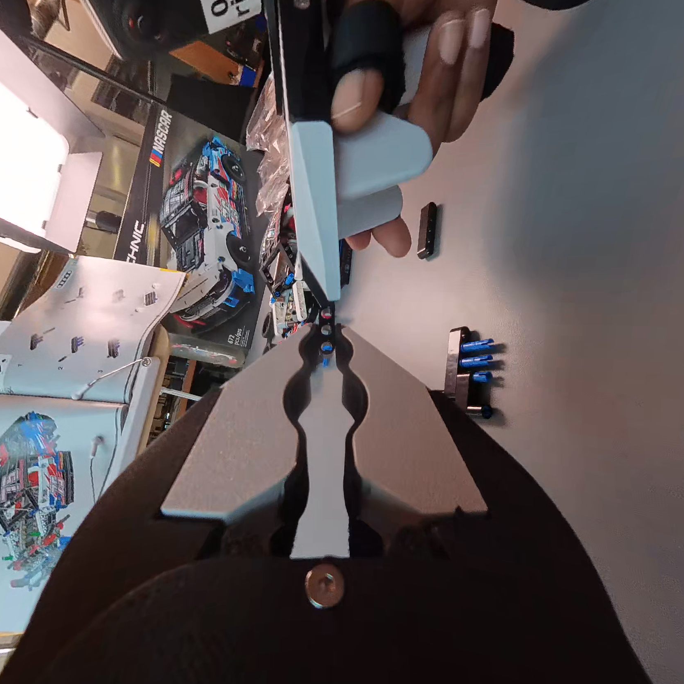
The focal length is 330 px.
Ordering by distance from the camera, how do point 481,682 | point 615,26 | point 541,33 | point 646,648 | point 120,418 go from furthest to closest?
point 120,418, point 541,33, point 615,26, point 646,648, point 481,682

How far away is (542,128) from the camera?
0.176 metres

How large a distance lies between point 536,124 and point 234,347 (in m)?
0.573

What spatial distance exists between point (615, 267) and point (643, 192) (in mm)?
28

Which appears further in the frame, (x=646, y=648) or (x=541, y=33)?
(x=541, y=33)

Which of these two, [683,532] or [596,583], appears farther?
[683,532]

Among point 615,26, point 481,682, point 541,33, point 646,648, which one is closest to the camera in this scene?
point 481,682

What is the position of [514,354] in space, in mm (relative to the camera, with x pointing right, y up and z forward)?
(77, -7, 154)

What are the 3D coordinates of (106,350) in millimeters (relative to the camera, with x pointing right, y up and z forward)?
(-319, -15, 428)

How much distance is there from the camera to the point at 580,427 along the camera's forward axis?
0.123m

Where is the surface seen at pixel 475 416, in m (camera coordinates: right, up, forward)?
(0.062, -0.037, 0.159)

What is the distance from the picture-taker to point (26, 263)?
3.553m

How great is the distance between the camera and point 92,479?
1.228 ft

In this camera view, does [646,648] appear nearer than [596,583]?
No

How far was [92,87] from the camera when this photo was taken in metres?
4.235

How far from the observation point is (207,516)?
0.060 meters

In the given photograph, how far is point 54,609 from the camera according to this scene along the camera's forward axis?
0.151ft

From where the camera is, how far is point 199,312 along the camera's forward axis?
2.006 ft

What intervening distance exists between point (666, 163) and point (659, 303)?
0.051 m

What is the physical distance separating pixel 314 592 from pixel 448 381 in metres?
0.139

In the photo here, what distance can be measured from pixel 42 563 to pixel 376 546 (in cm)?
39.9

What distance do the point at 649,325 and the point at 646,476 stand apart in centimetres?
4.8

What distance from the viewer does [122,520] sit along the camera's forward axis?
0.192ft
